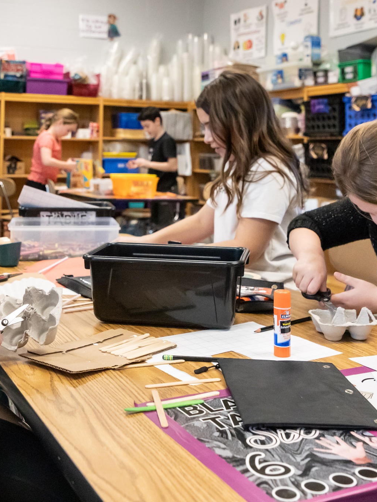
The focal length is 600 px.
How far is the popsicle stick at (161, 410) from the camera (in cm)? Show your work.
Opposite edges: (153, 389), (165, 428)
Physical size ≈ 6.1 cm
Apparent size = √((165 - 153)² + (428 - 389)²) = 41 px
Depth = focal length · physical size / apparent size = 600 · 6.1 / 41 = 89.3 cm
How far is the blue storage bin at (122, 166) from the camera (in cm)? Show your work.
Opposite edges: (103, 167), (138, 167)
Physical size ≈ 37.4 cm
Apparent size = 138 - 103 = 35 px
Depth = focal length · physical size / apparent size = 600 · 37.4 / 35 = 641.1 cm
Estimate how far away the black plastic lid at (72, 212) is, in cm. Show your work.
Opposite edges: (19, 214), (115, 208)
Physical size ≈ 38.0 cm
Apparent size = √((115 - 19)² + (214 - 208)²) = 96 px
Depth = focal length · physical size / apparent size = 600 · 38.0 / 96 = 237.5 cm
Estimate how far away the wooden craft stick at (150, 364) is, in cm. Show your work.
Opposite edges: (117, 367), (184, 360)
Physical size ≈ 12.6 cm
Apparent size = √((184 - 117)² + (367 - 360)²) = 67 px
Depth = focal length · physical size / apparent size = 600 · 12.6 / 67 = 112.8 cm
